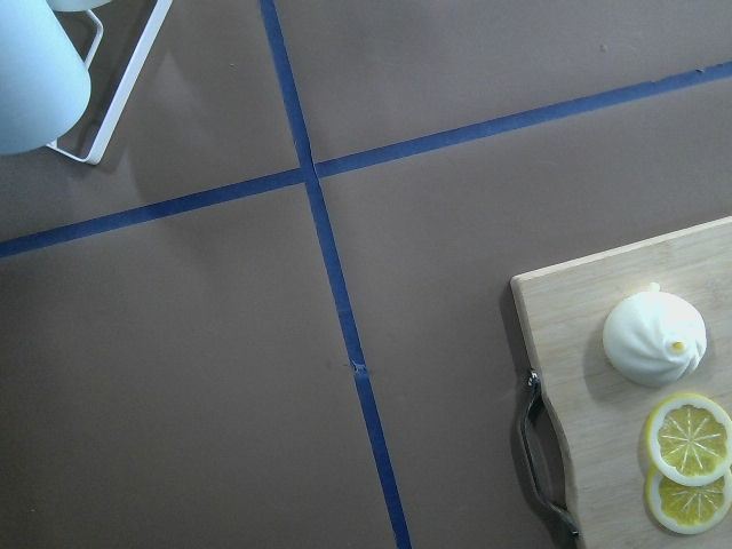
What depth would a depth sensor at the camera report for the surface at <503, 134> (cm)?
About 34.9 cm from the camera.
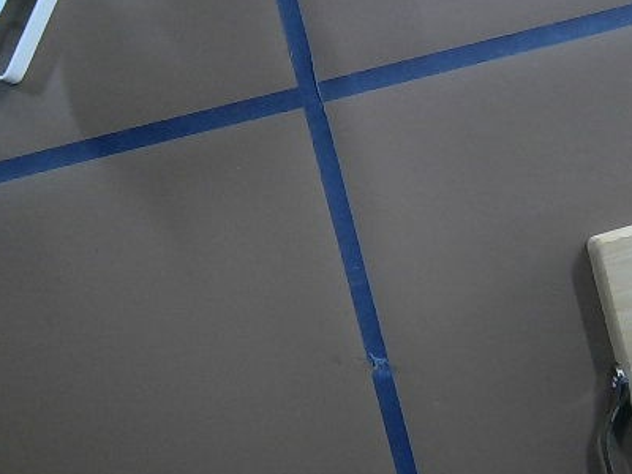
What depth would a depth sensor at the camera report for the surface at <245, 458> (cm)?
About 36.3 cm from the camera.
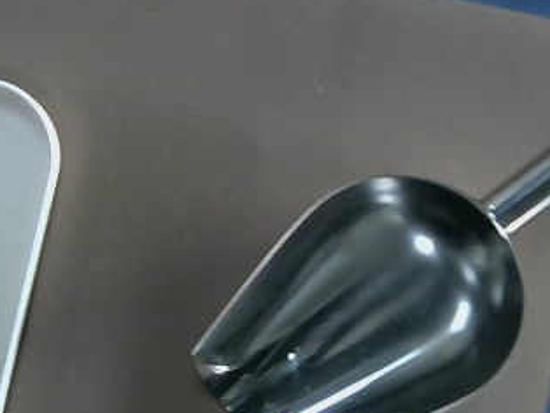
What depth would a depth sensor at the camera report for the surface at <25, 247> (cm)?
About 37.7 cm from the camera.
